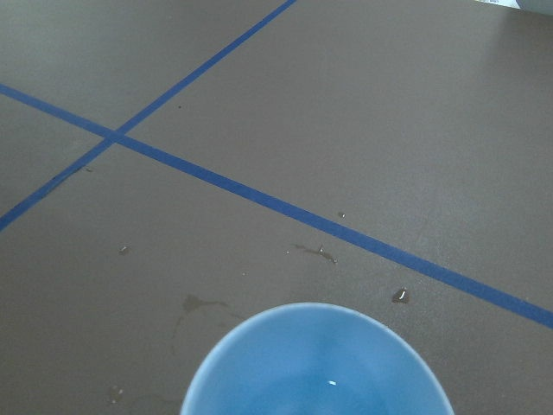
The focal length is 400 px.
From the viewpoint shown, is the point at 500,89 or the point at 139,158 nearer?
the point at 139,158

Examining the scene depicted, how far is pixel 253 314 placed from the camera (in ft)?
0.718

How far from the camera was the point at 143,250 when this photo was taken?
0.247 meters

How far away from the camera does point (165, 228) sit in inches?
10.16

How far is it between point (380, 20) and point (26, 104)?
0.368 meters

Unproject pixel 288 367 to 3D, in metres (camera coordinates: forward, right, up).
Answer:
(0.157, 0.005, -0.063)

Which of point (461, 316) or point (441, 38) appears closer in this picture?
point (461, 316)

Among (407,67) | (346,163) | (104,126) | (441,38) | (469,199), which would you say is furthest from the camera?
(441,38)

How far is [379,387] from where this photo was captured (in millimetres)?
138

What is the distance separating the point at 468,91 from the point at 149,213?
0.291 m

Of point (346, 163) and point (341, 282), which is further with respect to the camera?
point (346, 163)

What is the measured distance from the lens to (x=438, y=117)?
0.330 metres

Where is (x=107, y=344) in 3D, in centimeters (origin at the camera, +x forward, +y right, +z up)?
(20.9, -8.9, -7.3)

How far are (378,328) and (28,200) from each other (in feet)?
0.839

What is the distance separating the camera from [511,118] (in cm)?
32.8

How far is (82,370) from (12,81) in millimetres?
305

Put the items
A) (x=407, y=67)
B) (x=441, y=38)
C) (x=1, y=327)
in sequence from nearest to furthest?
1. (x=1, y=327)
2. (x=407, y=67)
3. (x=441, y=38)

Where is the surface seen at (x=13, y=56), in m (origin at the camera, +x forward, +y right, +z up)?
(0.404, -0.269, 0.152)

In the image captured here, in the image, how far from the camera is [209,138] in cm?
31.5

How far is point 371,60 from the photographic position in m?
0.390

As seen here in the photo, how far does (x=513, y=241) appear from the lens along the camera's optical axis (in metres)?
0.248

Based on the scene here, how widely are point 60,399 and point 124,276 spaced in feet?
0.229

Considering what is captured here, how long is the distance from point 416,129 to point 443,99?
2.04 inches
